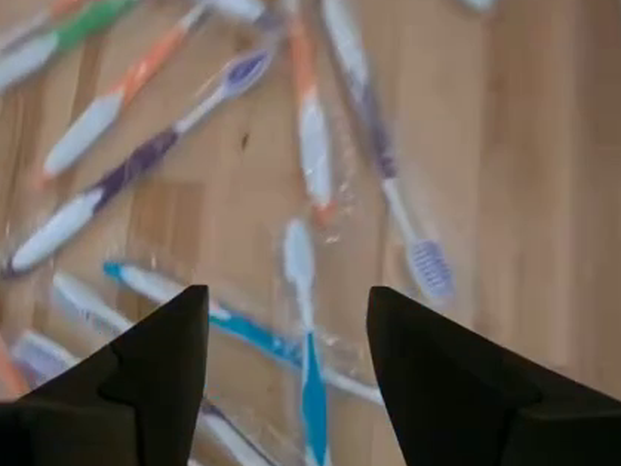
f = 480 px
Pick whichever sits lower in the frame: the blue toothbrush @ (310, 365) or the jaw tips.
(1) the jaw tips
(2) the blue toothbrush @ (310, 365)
(2)
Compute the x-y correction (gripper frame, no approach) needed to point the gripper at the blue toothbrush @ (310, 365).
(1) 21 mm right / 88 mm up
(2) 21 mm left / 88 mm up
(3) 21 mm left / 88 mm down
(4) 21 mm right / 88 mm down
(4)
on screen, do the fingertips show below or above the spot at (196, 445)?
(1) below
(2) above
(2)
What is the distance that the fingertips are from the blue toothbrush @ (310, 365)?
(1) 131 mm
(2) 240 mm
(1)
